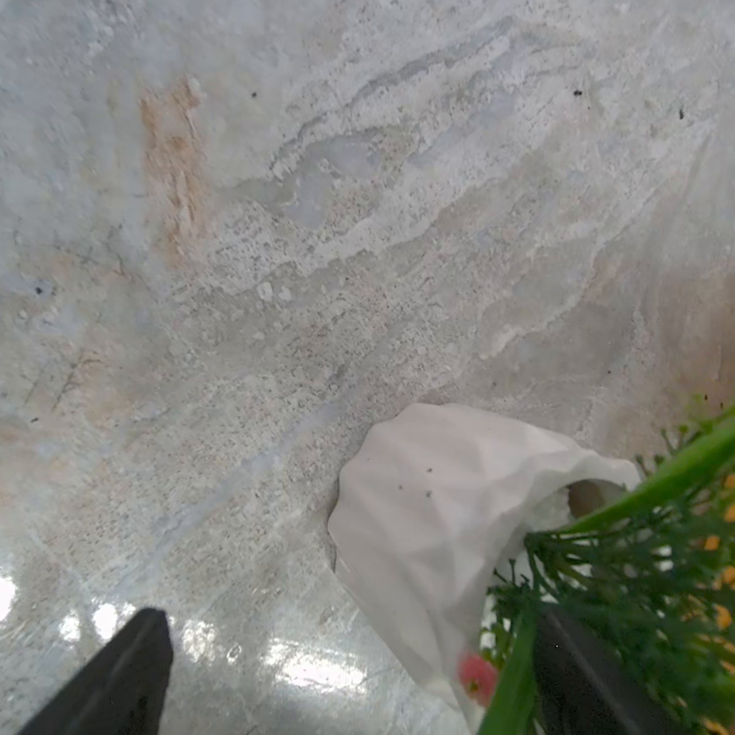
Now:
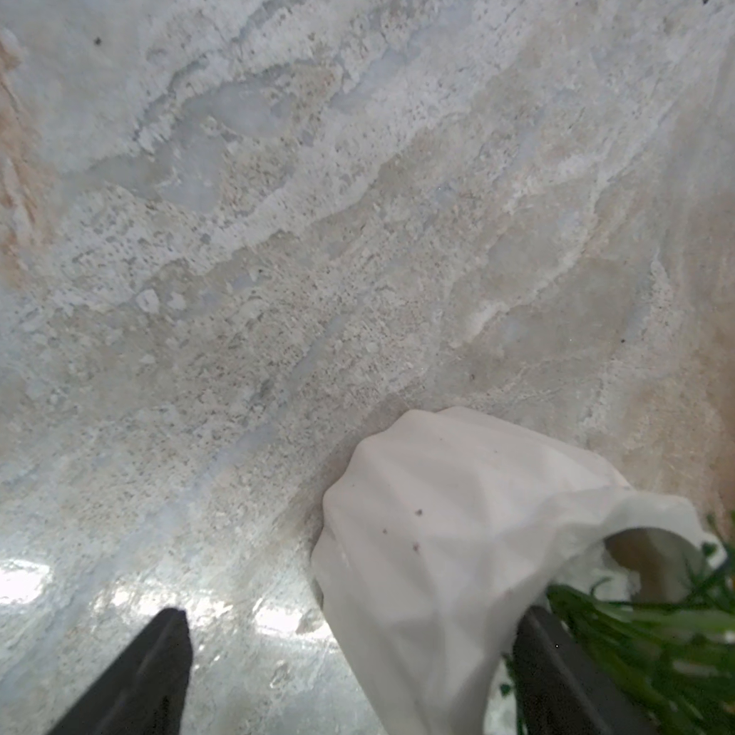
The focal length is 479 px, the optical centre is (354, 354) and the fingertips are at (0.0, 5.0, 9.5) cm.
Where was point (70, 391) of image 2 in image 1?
[201, 353]
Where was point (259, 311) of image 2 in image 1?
[342, 309]
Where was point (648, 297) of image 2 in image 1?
[630, 339]
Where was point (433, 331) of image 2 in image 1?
[467, 343]
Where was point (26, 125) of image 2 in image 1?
[197, 148]
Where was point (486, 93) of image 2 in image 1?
[520, 165]
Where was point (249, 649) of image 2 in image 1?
[306, 586]
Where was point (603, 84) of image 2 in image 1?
[604, 169]
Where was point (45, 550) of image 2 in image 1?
[165, 479]
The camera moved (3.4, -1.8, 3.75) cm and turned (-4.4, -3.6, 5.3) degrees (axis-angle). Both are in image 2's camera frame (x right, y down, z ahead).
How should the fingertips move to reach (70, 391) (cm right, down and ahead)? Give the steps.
In image 1: (201, 353)
Lens distortion: small
With the camera's turn undone = (201, 353) rotated by (4.4, 3.6, -5.3) degrees = (232, 329)
Shift in x = 232 - 70 = 162 px
Pixels from centre = 232 - 354 = -122 px
Depth = (focal length * move right - pixels from centre * move ahead) / shift = (479 * 3.4 - (-122) * 3.75) / 162 = (1628.6 - (-457.5)) / 162 = 2086.1 / 162 = 12.9 cm
Right of the camera = (x - centre x) * depth / focal length = (70 - 354) * 12.9 / 479 = -7.6 cm
Down from the camera = (y - centre y) * depth / focal length = (391 - 354) * 12.9 / 479 = 1.0 cm
Offset = (right, down, depth) - fingertips = (-7.6, 1.0, 12.9) - (0.0, 5.0, 9.5) = (-7.6, -4.0, 3.4) cm
Is that point where the fingertips would close? no
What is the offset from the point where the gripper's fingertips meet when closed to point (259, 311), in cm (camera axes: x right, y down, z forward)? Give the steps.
In image 1: (342, 309)
Lens distortion: small
With the camera's turn undone = (342, 309) rotated by (4.4, 3.6, -5.3) degrees = (366, 272)
Shift in x = 366 - 259 = 107 px
Pixels from centre = 366 - 354 = 12 px
Depth = (focal length * move right - pixels from centre * move ahead) / shift = (479 * 3.4 - 12 * 3.75) / 107 = (1628.6 - 45) / 107 = 1583.6 / 107 = 14.8 cm
Right of the camera = (x - centre x) * depth / focal length = (259 - 354) * 14.8 / 479 = -2.9 cm
Down from the camera = (y - centre y) * depth / focal length = (311 - 354) * 14.8 / 479 = -1.3 cm
Offset = (right, down, depth) - fingertips = (-2.9, -1.3, 14.8) - (0.0, 5.0, 9.5) = (-2.9, -6.3, 5.3) cm
Is that point where the fingertips would close? no
